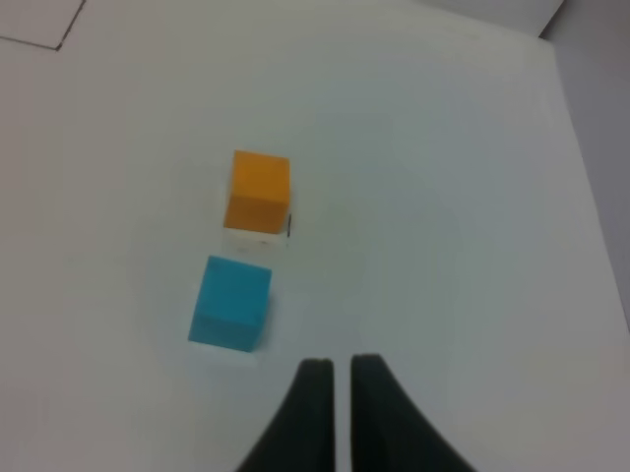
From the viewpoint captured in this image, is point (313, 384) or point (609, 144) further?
point (609, 144)

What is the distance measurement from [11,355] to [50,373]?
0.079ft

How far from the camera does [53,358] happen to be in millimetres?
346

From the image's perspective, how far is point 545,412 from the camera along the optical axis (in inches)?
16.58

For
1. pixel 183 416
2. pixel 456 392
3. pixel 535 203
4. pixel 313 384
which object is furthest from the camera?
pixel 535 203

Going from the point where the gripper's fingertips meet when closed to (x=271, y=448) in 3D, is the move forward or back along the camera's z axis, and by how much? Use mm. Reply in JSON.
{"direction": "back", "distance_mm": 36}

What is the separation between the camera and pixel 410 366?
1.349 ft

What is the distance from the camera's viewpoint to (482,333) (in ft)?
1.462

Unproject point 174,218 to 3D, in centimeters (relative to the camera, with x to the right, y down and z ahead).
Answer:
(-10.1, -1.3, 42.7)

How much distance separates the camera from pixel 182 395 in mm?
354

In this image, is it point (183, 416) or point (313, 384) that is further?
point (183, 416)

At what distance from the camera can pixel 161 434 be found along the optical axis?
339 mm

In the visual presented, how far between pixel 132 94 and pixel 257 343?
0.236 metres

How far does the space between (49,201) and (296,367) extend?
200 millimetres

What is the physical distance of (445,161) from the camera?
0.550m

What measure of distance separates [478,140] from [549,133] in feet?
0.308

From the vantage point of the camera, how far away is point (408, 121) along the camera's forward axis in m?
0.569

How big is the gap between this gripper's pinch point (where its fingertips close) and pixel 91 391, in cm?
26.3

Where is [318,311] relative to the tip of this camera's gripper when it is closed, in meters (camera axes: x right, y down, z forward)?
(-0.002, 0.022, 0.296)

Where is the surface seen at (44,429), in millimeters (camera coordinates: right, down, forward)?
(-145, 102, 323)

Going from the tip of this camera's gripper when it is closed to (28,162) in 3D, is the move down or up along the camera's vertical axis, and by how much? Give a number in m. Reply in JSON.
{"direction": "up", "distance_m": 0.081}

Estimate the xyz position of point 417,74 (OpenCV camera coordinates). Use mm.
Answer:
(104, -168, 620)

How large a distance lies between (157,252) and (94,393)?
4.08 inches

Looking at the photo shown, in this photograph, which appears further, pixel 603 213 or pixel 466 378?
pixel 603 213

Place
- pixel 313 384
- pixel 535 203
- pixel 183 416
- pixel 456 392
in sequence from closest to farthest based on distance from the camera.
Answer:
pixel 313 384 < pixel 183 416 < pixel 456 392 < pixel 535 203

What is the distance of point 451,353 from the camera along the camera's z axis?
42.7 centimetres

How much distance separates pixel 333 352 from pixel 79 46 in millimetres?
329
